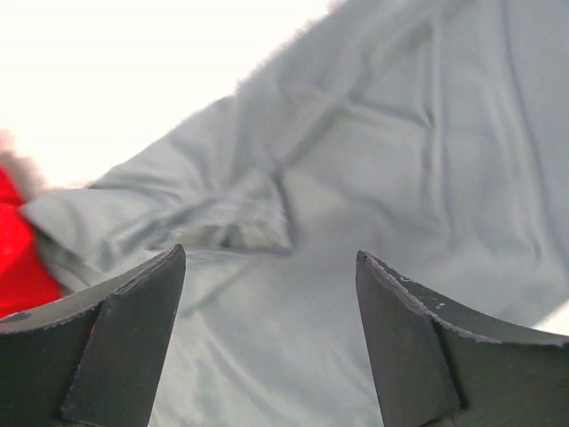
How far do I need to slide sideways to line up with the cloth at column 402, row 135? right by 4 inches
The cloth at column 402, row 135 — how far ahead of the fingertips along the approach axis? 7 inches
